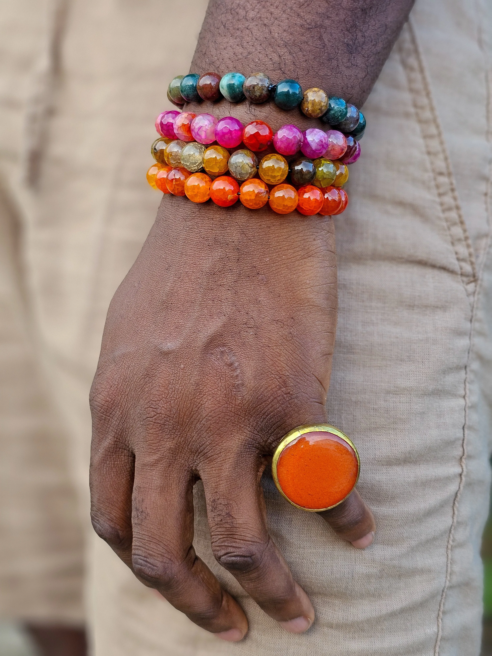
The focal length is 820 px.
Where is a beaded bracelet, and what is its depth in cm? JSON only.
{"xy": [264, 92], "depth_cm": 28.9}
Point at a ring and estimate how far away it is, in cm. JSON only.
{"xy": [315, 467], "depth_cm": 27.6}
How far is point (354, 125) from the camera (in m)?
0.299
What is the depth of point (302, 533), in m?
0.309
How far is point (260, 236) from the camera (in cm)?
29.6
